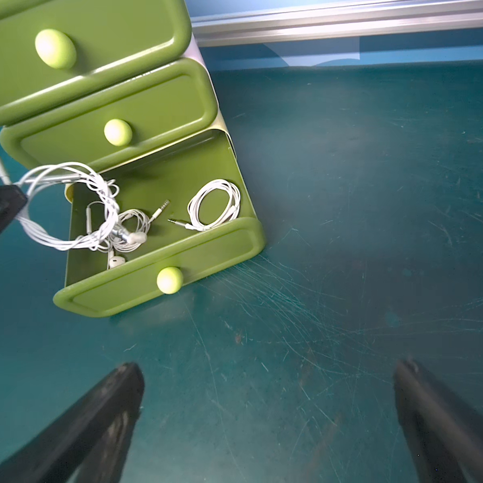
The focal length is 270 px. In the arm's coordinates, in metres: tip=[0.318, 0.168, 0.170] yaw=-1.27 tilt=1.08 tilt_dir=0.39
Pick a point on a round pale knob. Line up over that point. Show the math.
Round pale knob: pixel (56, 49)
Where the gripper would land: (295, 412)
Offset right in the image ≈ -0.142 m
Offset up in the image ≈ 0.195 m
Image right, in the arm's axes = (cos(yaw), sin(yaw)) = (cos(-1.27), sin(-1.27)) = (0.296, -0.955)
Image up, in the arm's axes = (-sin(yaw), cos(yaw)) = (0.955, 0.296)
Move = offset right · image right + offset up · image up = -0.142 · (0.296, -0.955) + 0.195 · (0.955, 0.296) = (0.144, 0.193) m
Goal = tip + move = (0.318, 0.168) + (0.144, 0.193) = (0.462, 0.361) m
Length of the move = √(0.144² + 0.193²) = 0.241 m
Lined up already (within 0.02 m)? 0.241 ≥ 0.02, so no
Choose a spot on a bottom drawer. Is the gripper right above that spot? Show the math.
Bottom drawer: pixel (169, 175)
Where the gripper would land: (295, 412)
Offset right in the image ≈ -0.156 m
Offset up in the image ≈ 0.261 m
Image right, in the arm's axes = (cos(yaw), sin(yaw)) = (cos(-1.27), sin(-1.27)) = (0.296, -0.955)
Image up, in the arm's axes = (-sin(yaw), cos(yaw)) = (0.955, 0.296)
Move = offset right · image right + offset up · image up = -0.156 · (0.296, -0.955) + 0.261 · (0.955, 0.296) = (0.203, 0.226) m
Goal = tip + move = (0.318, 0.168) + (0.203, 0.226) = (0.521, 0.394) m
Length of the move = √(0.203² + 0.226²) = 0.304 m
Lined up (within 0.02 m)? 0.304 ≥ 0.02, so no
